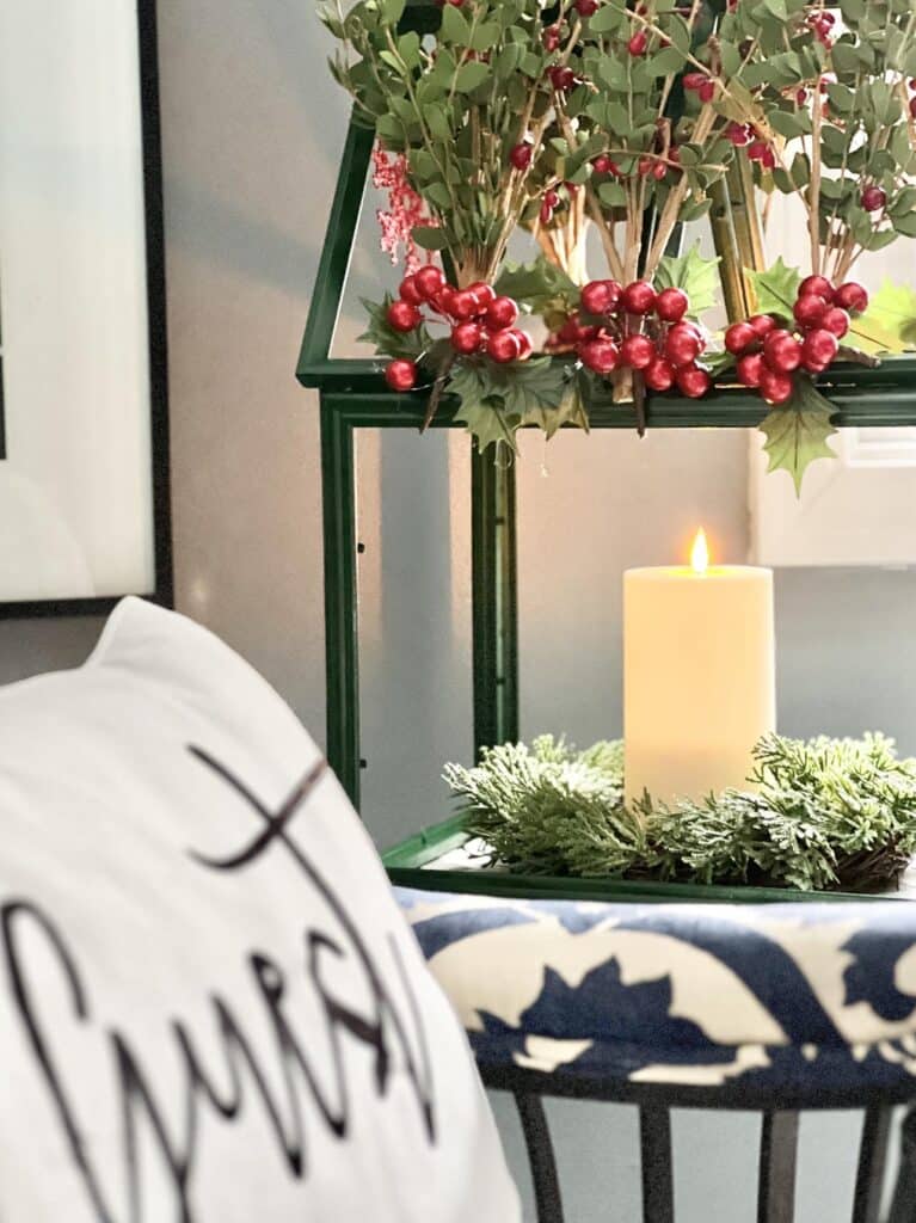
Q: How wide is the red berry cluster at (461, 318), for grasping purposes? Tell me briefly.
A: roughly 6.5 cm
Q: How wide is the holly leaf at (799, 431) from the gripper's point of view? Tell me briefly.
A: 3.2 cm wide.
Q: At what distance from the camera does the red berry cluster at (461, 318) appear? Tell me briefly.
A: About 112.7 cm from the camera.
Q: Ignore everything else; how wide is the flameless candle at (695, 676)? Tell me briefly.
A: It measures about 7.3 cm.
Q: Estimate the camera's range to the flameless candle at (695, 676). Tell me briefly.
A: About 118.4 cm from the camera.
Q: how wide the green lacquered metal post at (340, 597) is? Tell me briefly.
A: It's about 1.4 cm across.
